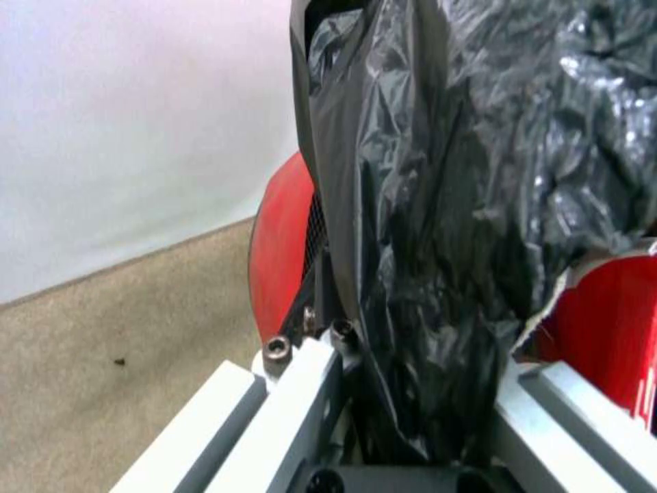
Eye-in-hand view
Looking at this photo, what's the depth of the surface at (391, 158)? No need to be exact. The surface at (391, 158) sits about 0.08 m away.
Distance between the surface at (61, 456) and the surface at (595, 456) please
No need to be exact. Roughly 0.47 m in a straight line.
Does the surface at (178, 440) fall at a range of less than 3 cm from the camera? No
